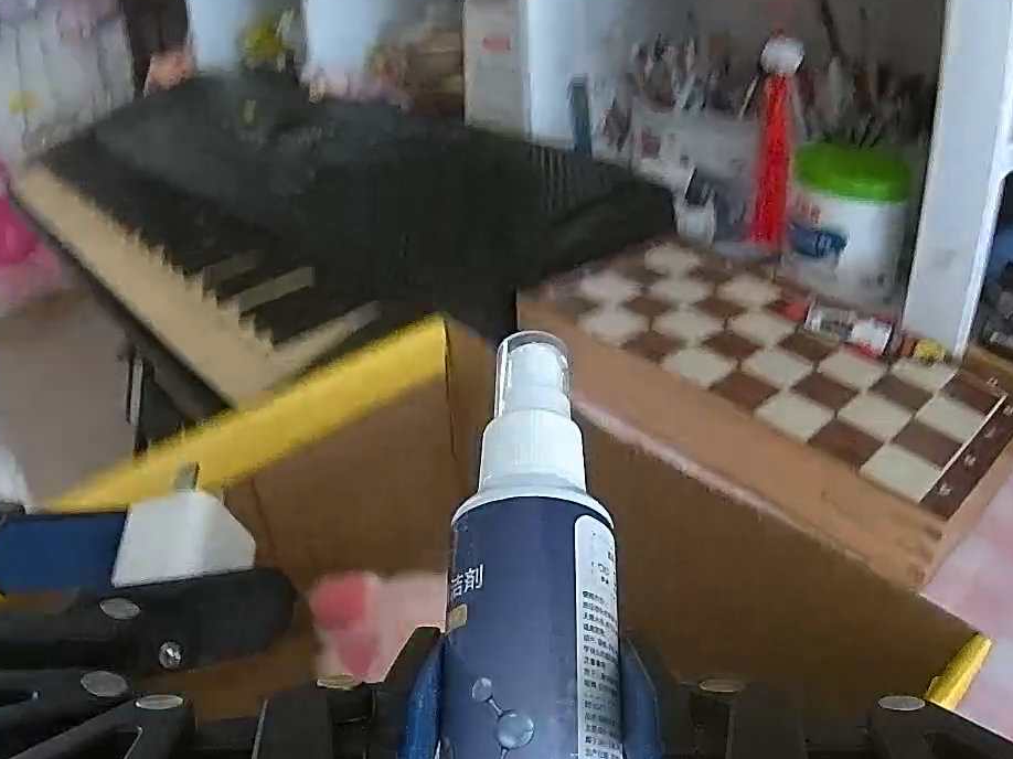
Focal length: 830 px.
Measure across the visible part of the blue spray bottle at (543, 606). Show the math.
True size ≈ 2.7 cm
Edges: (448, 606), (618, 606)
Size in the image = 618 - 448 = 170 px
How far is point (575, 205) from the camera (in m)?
0.575
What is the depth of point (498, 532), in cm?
13.3
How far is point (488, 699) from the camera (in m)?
0.115
